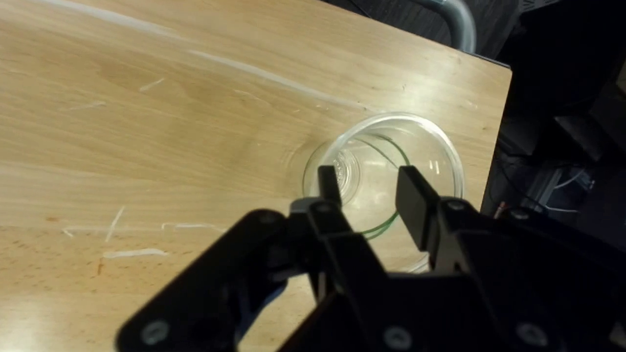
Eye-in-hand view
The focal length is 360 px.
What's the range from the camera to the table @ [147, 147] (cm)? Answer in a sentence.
The table @ [147, 147] sits 26.8cm from the camera.

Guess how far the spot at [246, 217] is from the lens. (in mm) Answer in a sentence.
Along the camera's viewing axis, the spot at [246, 217] is 117mm out.

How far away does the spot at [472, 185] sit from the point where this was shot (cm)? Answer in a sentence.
The spot at [472, 185] has a depth from the camera of 35.8cm.

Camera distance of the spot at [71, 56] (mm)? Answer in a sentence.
The camera is separated from the spot at [71, 56] by 248mm.

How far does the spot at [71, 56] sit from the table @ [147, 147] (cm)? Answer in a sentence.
Between the table @ [147, 147] and the spot at [71, 56], the distance is 7.7cm.

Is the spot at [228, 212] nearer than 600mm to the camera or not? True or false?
true

